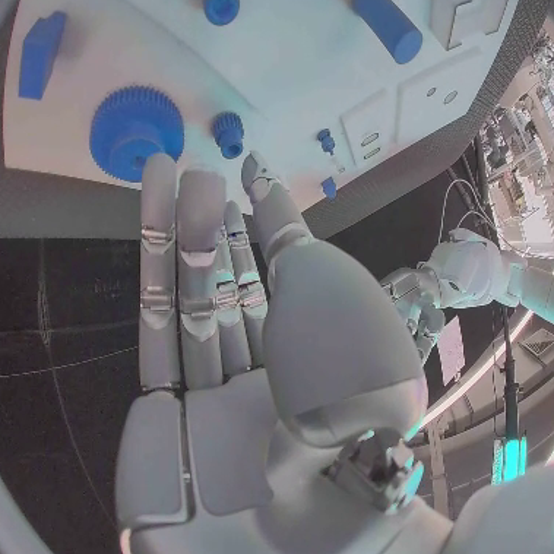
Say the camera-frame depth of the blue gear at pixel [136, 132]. Roughly 3.1in from the viewpoint.
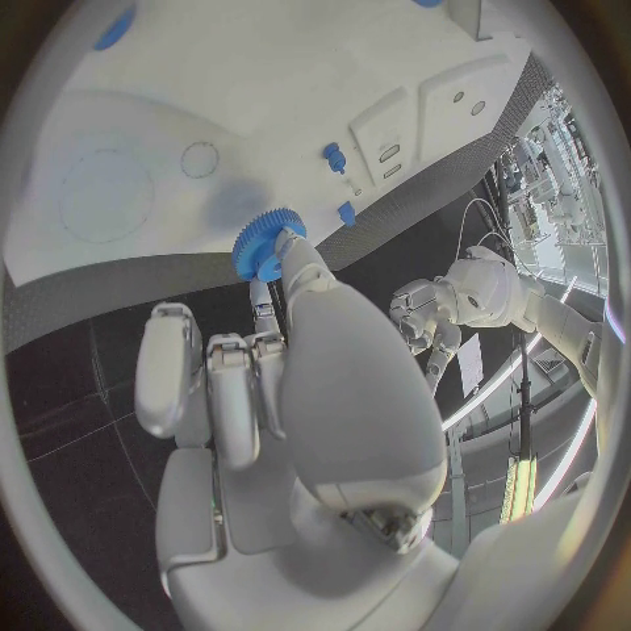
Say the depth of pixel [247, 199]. Roughly 5.2in from the viewpoint.
